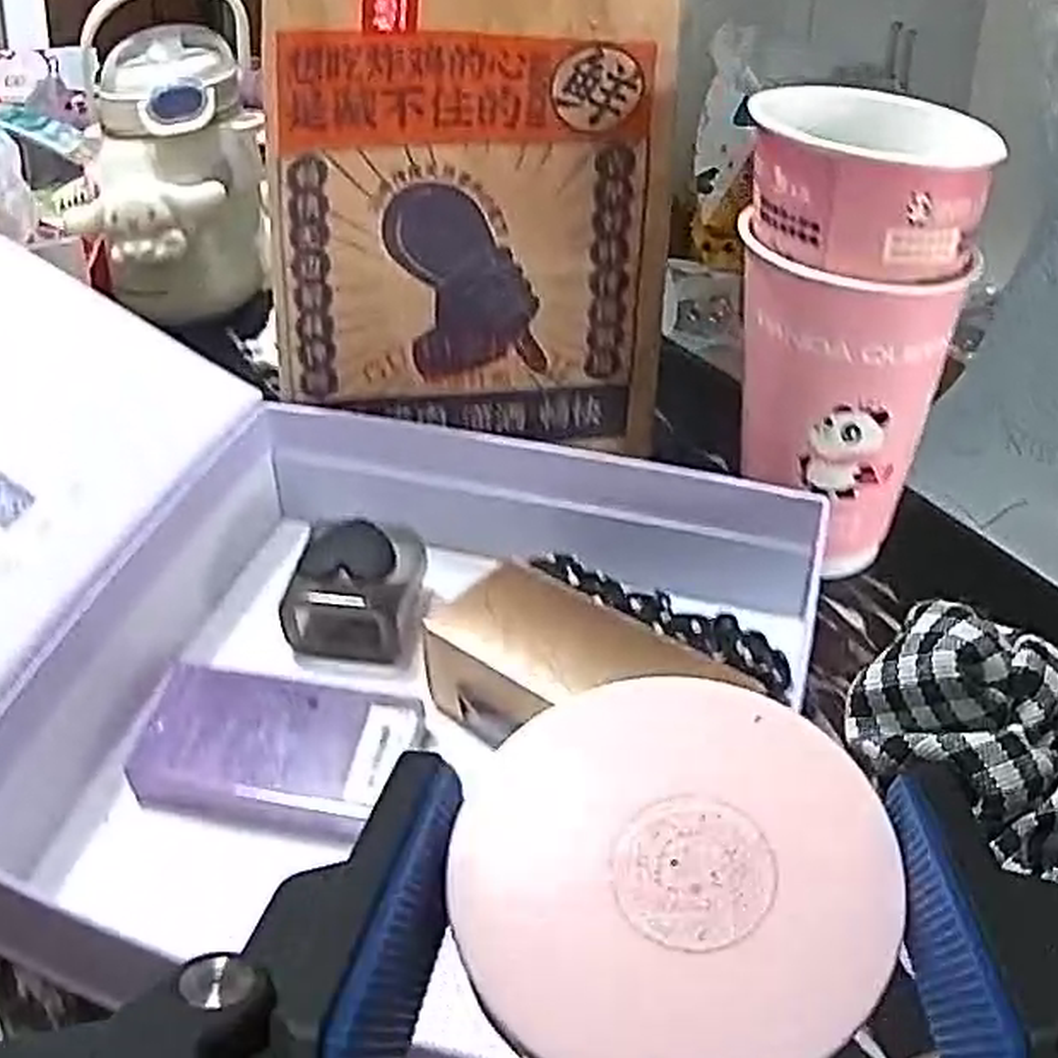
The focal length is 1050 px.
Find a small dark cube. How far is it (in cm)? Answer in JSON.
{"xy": [353, 581], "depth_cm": 34.4}
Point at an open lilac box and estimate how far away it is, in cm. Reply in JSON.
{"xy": [649, 492], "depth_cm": 37.4}
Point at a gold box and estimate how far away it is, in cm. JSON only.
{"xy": [555, 651], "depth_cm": 31.5}
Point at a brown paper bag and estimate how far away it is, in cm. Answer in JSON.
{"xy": [471, 206], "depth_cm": 37.1}
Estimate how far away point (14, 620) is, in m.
0.272
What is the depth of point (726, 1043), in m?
0.094
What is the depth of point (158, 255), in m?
0.492
